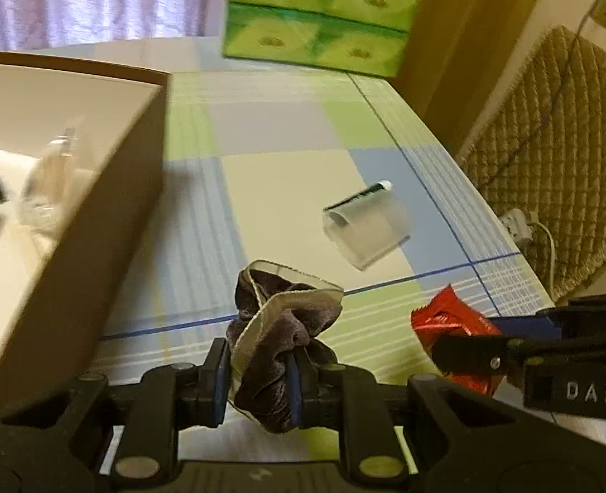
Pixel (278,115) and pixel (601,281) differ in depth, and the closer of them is pixel (278,115).
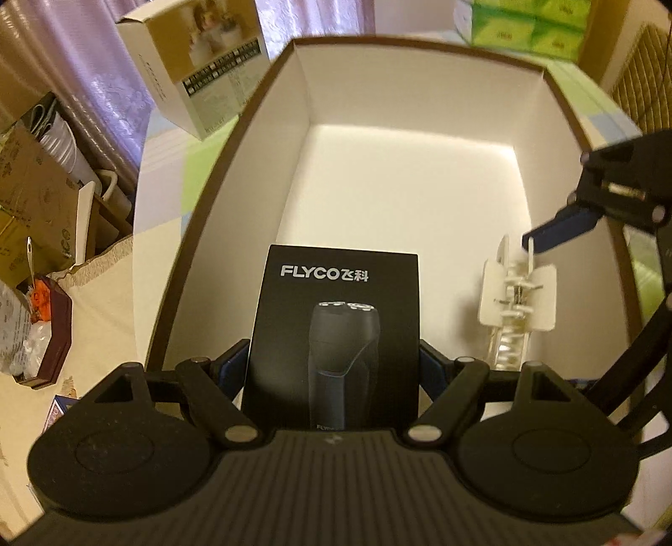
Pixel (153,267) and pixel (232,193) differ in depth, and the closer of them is pixel (232,193).
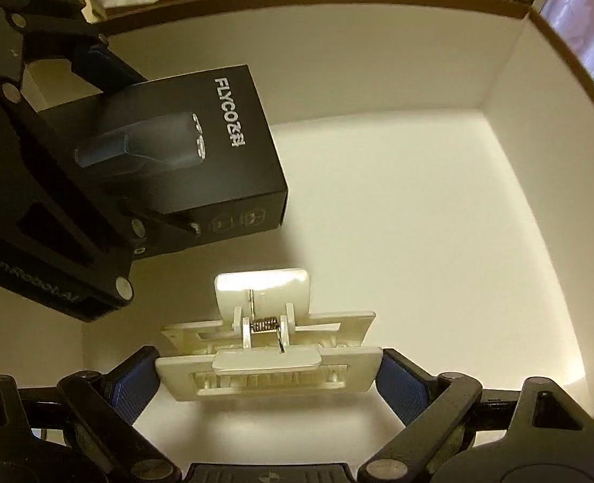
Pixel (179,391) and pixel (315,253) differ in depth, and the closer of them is pixel (179,391).
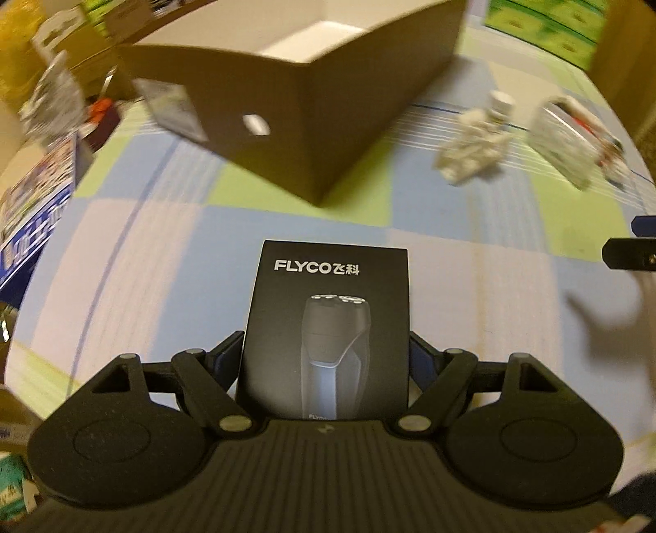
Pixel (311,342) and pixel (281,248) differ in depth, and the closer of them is pixel (311,342).
